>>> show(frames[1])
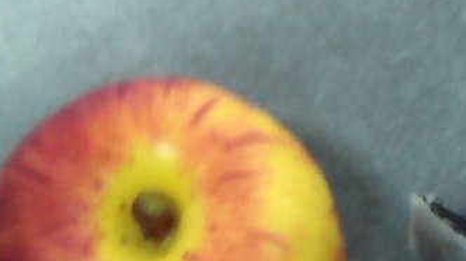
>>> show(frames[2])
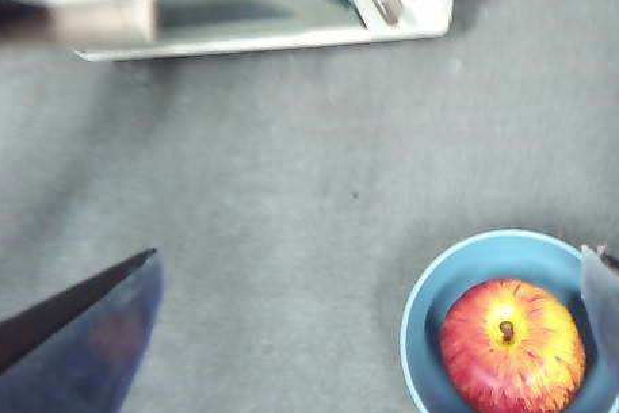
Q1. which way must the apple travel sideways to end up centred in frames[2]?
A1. left

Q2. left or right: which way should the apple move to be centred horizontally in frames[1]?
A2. right

